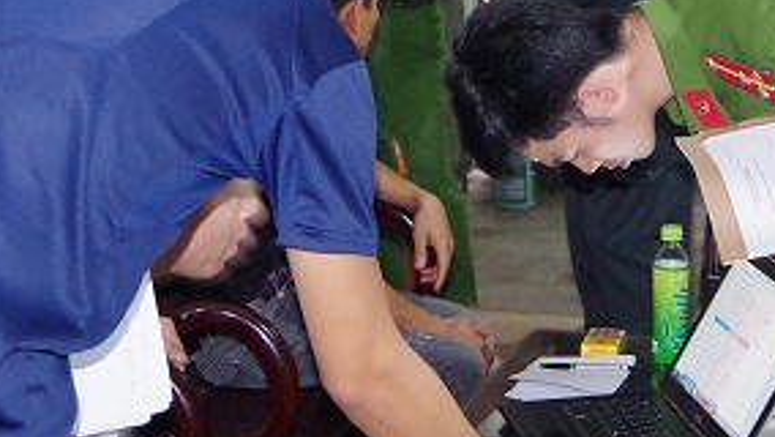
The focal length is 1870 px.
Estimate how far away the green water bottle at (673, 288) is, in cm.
281.8
